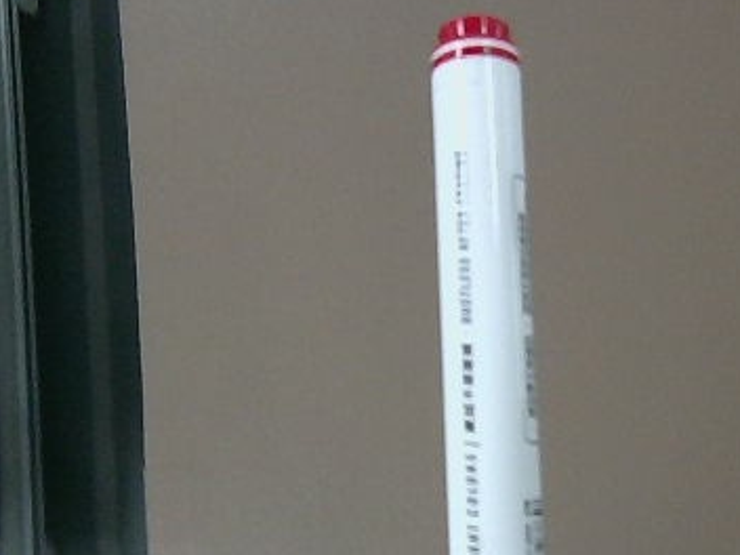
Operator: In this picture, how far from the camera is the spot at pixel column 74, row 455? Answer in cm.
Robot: 126.1cm
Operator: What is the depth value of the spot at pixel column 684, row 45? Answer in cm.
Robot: 50.5cm
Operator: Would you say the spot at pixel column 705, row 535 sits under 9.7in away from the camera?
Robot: Nope
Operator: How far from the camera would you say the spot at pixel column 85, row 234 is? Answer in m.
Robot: 1.275m
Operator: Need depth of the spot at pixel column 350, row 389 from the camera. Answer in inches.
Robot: 21.8in
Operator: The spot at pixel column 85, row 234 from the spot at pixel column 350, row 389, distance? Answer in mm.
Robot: 812mm
